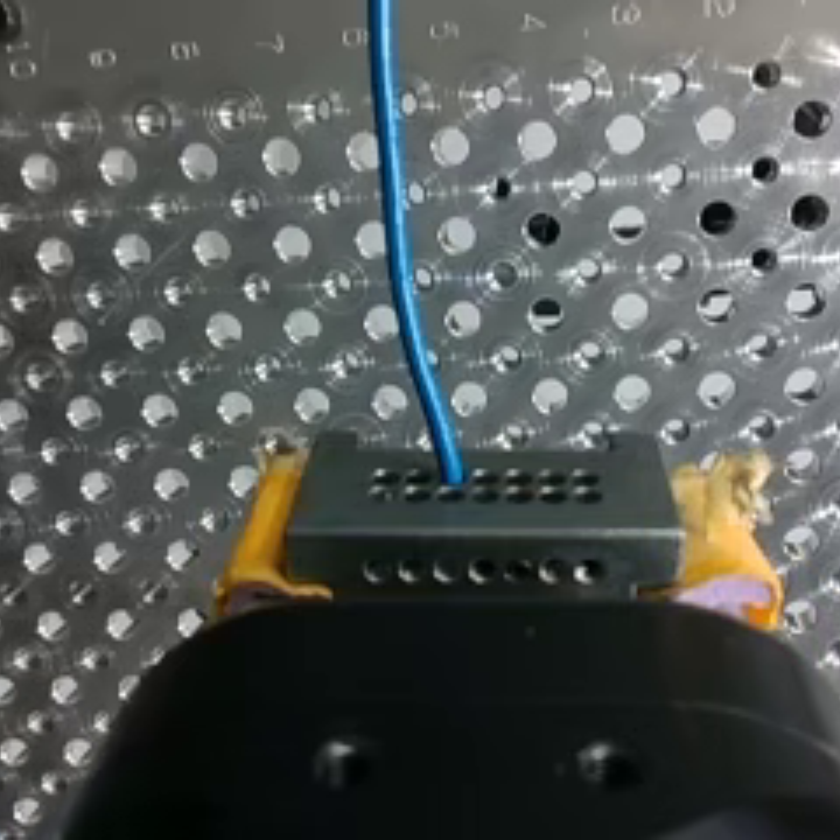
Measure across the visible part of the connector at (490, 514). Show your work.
Real span ≈ 4.2 cm
Edge pixels: (292, 514), (677, 514)
Apparent span = 677 - 292 = 385 px
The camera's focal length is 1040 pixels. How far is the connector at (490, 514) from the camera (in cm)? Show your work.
Distance = focal length · real span / apparent span = 1040 · 4.2 / 385 = 11.3 cm
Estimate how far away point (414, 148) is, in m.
0.24
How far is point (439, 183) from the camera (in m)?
0.25
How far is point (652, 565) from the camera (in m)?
0.11
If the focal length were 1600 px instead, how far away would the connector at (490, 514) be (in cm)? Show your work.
Distance = focal length · real span / apparent span = 1600 · 4.2 / 385 = 17.5 cm
